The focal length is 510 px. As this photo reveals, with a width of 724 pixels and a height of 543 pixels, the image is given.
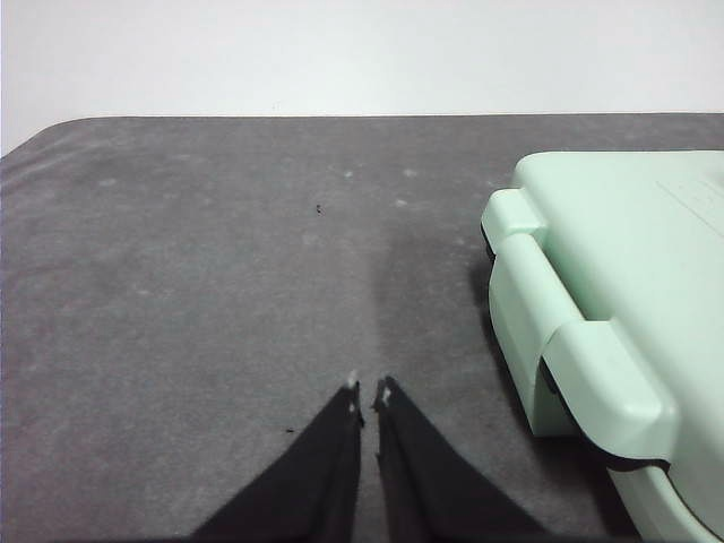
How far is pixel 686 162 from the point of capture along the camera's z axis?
12.54 inches

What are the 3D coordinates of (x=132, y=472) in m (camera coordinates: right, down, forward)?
(-0.109, 0.092, 0.237)

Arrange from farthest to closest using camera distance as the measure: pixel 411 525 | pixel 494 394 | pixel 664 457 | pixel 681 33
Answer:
pixel 681 33 → pixel 494 394 → pixel 664 457 → pixel 411 525

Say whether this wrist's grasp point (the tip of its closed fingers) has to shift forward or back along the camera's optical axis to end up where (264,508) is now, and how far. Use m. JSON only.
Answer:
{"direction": "back", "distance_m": 0.051}

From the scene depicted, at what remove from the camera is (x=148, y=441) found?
0.250m

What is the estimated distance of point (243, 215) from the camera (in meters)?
0.448

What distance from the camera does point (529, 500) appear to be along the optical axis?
0.226 m

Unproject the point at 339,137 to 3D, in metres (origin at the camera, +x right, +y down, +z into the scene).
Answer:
(-0.037, -0.163, 0.620)

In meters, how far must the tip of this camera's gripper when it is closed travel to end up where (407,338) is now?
0.193

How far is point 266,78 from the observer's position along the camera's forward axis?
0.664 m

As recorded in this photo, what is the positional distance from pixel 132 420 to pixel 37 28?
1.911ft

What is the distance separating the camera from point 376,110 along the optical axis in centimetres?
69.5

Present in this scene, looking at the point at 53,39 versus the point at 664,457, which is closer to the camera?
the point at 664,457

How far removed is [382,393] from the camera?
4.65 inches

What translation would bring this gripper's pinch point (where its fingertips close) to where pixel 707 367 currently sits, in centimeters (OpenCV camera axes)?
(10.9, 0.2, 4.6)

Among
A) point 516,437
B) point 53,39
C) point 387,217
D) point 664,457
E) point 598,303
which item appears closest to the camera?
point 664,457

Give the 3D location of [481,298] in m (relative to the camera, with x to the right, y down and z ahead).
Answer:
(0.075, 0.018, 0.349)

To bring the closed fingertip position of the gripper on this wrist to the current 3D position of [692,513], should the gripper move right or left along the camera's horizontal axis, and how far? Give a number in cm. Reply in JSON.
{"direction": "right", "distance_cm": 9.9}

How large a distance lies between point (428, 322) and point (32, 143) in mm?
538

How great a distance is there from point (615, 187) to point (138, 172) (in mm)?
445

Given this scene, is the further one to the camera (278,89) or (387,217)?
(278,89)

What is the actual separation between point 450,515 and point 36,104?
78.0 cm

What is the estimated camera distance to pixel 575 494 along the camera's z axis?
22.8 cm

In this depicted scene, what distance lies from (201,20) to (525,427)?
598 mm

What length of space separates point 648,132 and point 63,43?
72.4 cm

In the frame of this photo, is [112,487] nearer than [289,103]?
Yes

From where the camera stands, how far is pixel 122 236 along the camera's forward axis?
414 millimetres
